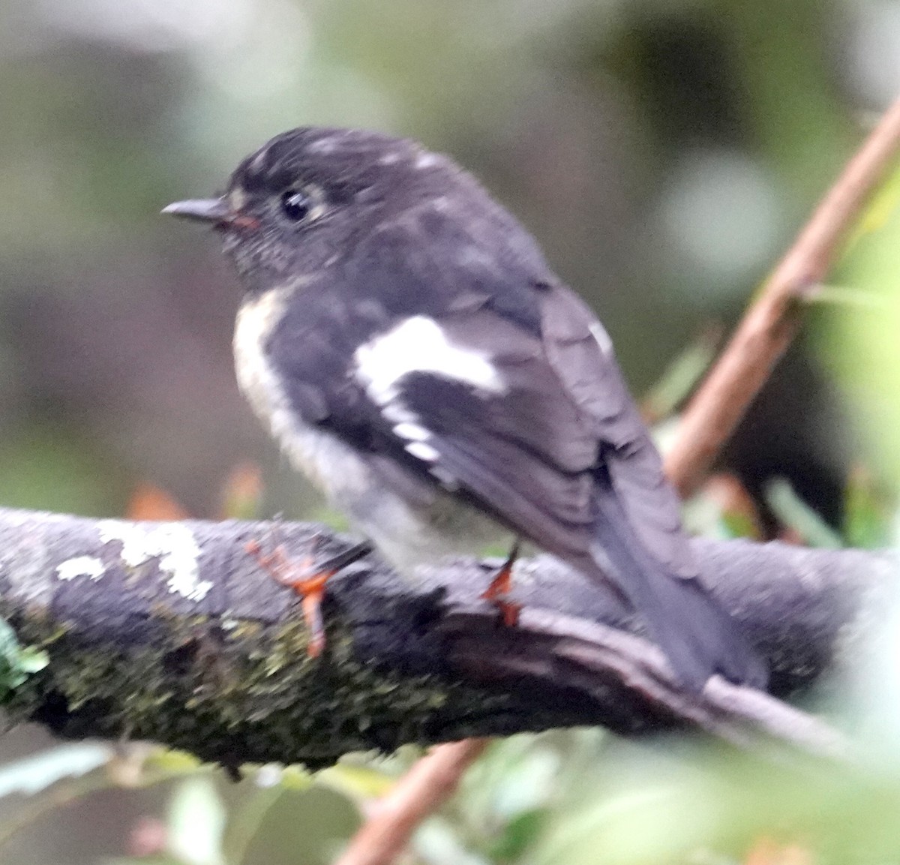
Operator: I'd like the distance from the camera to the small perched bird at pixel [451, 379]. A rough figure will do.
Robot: Approximately 26 centimetres.
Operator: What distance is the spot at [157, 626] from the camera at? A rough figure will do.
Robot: Approximately 26 centimetres.
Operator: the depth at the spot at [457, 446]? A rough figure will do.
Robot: Approximately 26 centimetres.
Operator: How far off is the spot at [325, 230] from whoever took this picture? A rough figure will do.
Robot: Approximately 30 centimetres.
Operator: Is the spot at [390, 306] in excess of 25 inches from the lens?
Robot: No.
